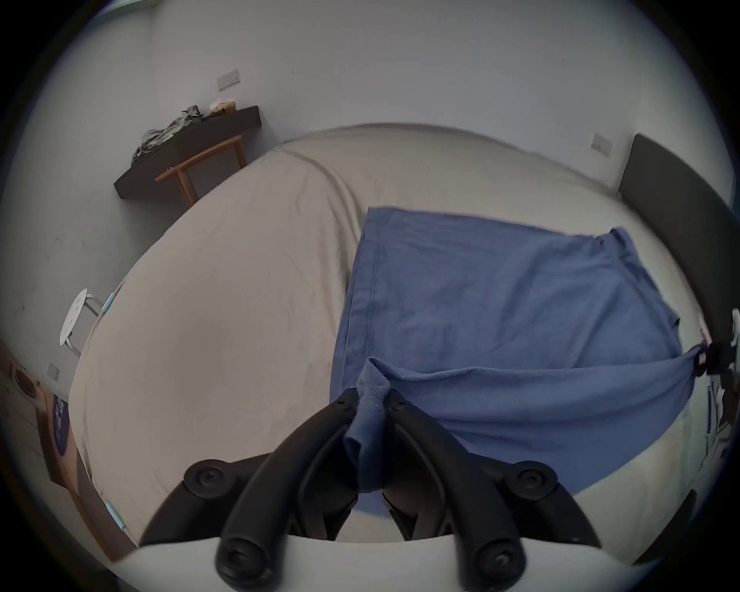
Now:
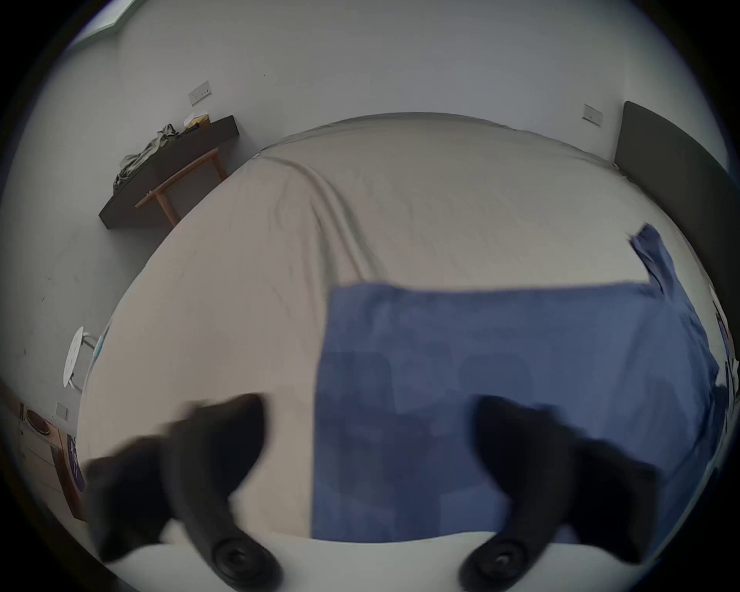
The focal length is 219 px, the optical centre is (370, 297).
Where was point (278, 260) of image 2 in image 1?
[298, 239]
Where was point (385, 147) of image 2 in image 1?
[397, 155]
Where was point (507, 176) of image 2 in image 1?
[501, 193]
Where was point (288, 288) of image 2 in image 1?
[305, 260]
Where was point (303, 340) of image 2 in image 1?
[314, 298]
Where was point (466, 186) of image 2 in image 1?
[461, 198]
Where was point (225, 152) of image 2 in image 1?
[246, 141]
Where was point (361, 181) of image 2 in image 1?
[372, 184]
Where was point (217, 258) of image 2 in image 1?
[242, 233]
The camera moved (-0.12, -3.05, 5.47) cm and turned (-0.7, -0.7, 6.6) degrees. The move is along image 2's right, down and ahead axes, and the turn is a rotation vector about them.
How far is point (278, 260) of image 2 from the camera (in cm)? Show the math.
Match in image 1: (298, 239)
Lens distortion: small
With the camera's turn undone = (298, 239) rotated by (0.7, 0.7, -6.6) degrees = (294, 245)
Parallax in x = 294 − 278 = 16 px
Pixels from centre = 294 − 370 = -76 px
Depth = (focal length × move right − pixels from centre × move ahead) ÷ parallax = (219 × (-0.12) − (-76) × 5.47) ÷ 16 = (-26.28 − (-415.72)) ÷ 16 = 389.44 ÷ 16 = 24.3 cm
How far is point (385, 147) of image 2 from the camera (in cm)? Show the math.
Match in image 1: (397, 155)
Lens distortion: too large to triangulate
Estimated depth ≈ 46.6 cm
